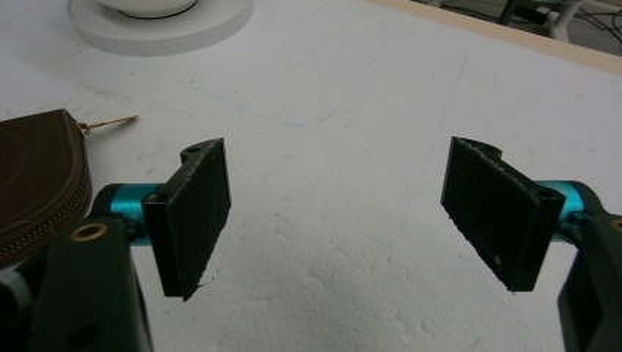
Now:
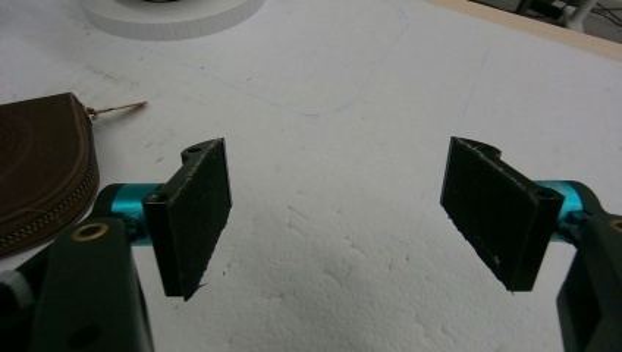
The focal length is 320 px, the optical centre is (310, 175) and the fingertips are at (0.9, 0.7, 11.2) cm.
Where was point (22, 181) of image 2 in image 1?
[17, 195]
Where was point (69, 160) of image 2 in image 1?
[63, 173]
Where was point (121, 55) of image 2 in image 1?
[112, 70]
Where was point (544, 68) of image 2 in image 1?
[521, 75]
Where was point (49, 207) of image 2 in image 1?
[43, 219]
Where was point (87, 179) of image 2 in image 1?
[80, 192]
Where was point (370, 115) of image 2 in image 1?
[353, 123]
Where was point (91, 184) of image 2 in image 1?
[84, 196]
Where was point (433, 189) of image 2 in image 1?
[415, 193]
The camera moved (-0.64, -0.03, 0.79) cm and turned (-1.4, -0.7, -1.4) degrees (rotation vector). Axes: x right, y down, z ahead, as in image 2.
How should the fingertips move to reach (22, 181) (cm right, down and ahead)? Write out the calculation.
In image 1: (17, 195)
Lens distortion: small
Without the rotation = (17, 195) rotated by (1.4, 0.7, 1.4) degrees = (24, 180)
Parallax in x = 24 - 22 = 2 px, too small to triangulate
Estimated depth ≈ 14.5 cm
Right of the camera ≈ -13.2 cm
Down from the camera ≈ 0.3 cm
From the fingertips = (right, down, depth) - fingertips = (-13.2, 0.3, 14.5) - (0.9, 0.7, 11.2) = (-14.1, -0.4, 3.3) cm
Is that point where the fingertips would close? no
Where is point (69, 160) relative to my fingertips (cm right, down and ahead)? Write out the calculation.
In image 1: (63, 173)
Lens distortion: small
Without the rotation = (63, 173) rotated by (1.4, 0.7, 1.4) degrees = (69, 159)
Parallax in y = 159 - 160 = -1 px, too small to triangulate
Estimated depth ≈ 15.4 cm
Right of the camera = (x - centre x) · depth / focal length = (69 - 310) · 15.4 / 320 = -11.6 cm
Down from the camera = (y - centre y) · depth / focal length = (160 - 175) · 15.4 / 320 = -0.7 cm
From the fingertips = (right, down, depth) - fingertips = (-11.6, -0.7, 15.4) - (0.9, 0.7, 11.2) = (-12.5, -1.4, 4.2) cm
Is that point where the fingertips would close? no
